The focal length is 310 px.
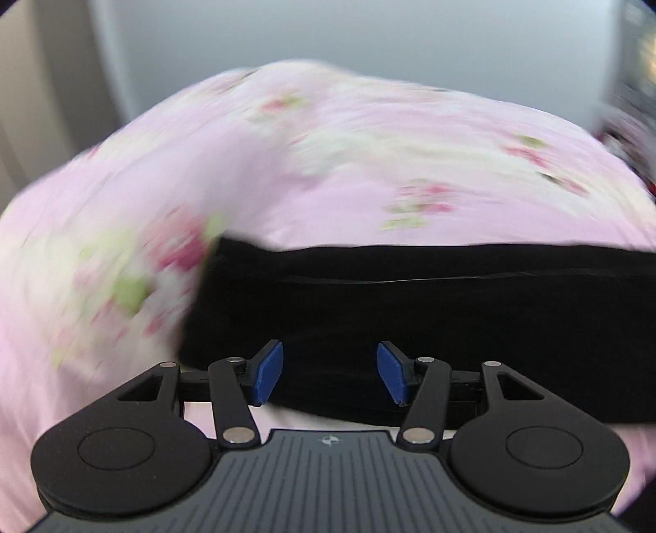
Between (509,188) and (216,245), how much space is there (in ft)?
1.631

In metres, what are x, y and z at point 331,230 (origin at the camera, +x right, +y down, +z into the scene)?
(0.003, -0.065, 0.432)

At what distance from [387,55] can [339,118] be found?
1.285 metres

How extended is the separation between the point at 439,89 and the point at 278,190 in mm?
688

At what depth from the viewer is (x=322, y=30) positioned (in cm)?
139.8

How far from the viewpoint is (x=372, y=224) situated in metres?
0.434

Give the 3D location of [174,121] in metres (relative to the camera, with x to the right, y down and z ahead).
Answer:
(-0.444, -0.441, 0.705)

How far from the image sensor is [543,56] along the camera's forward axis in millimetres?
1141

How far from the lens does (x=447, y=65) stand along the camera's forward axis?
4.601ft

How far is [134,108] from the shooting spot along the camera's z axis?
212.0 cm

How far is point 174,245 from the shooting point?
0.947ft

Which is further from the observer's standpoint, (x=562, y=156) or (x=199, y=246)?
(x=562, y=156)

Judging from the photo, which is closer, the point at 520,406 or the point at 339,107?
the point at 520,406

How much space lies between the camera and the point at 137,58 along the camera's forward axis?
1.669m

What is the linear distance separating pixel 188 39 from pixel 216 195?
220.0cm

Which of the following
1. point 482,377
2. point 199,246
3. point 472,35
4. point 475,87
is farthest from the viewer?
point 475,87

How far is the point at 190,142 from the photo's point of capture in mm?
405

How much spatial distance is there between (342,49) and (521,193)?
1.610 m

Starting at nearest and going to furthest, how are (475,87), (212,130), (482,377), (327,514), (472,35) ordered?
(327,514) < (482,377) < (212,130) < (472,35) < (475,87)

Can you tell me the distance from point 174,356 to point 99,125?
3.203m

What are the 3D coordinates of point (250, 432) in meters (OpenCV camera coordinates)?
(-0.018, 0.036, 0.062)

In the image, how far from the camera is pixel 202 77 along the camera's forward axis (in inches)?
71.07

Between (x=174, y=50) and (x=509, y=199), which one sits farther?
(x=174, y=50)
